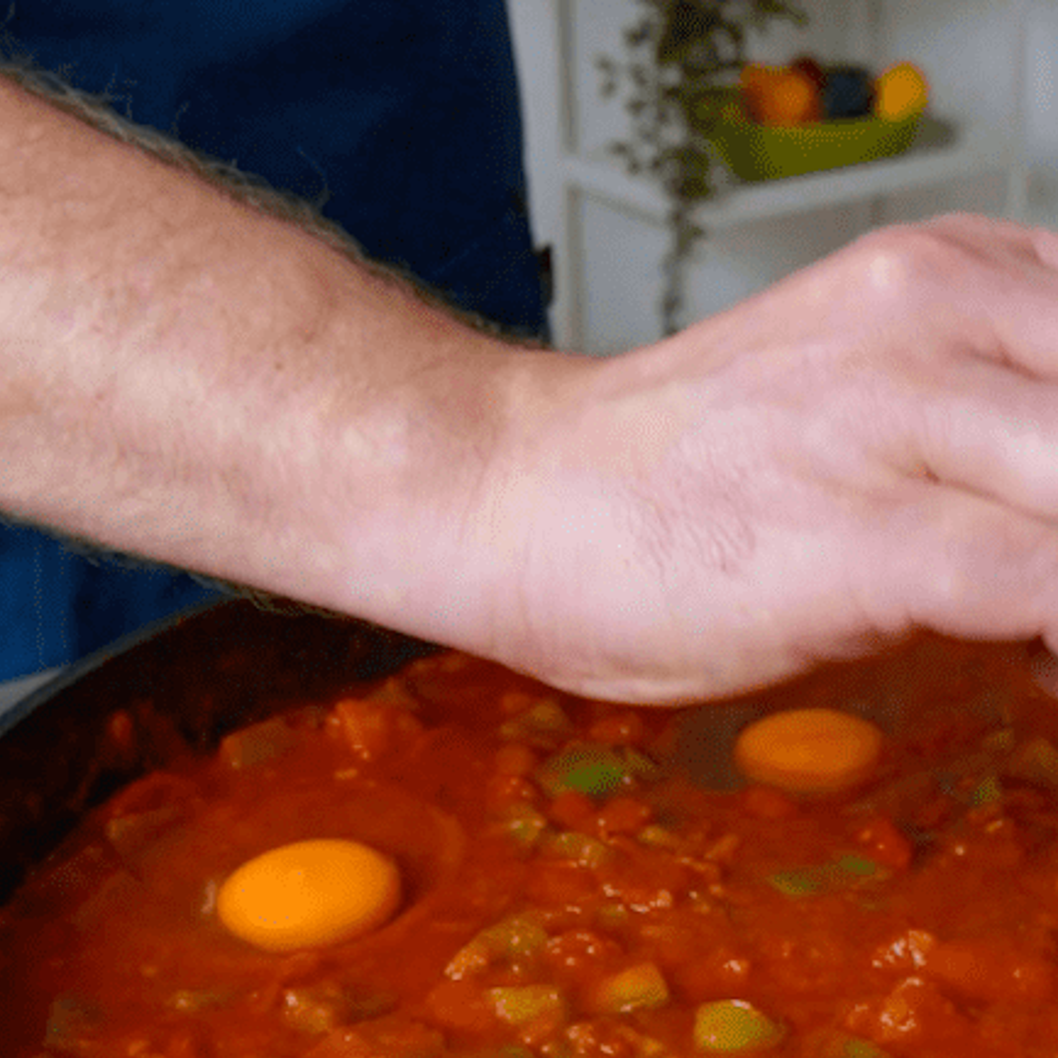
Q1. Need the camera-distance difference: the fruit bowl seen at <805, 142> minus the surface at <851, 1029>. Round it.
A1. About 1.8 m

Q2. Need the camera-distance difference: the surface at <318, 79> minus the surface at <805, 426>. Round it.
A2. About 0.5 m

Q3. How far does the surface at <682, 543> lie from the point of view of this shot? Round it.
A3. About 1.1 m

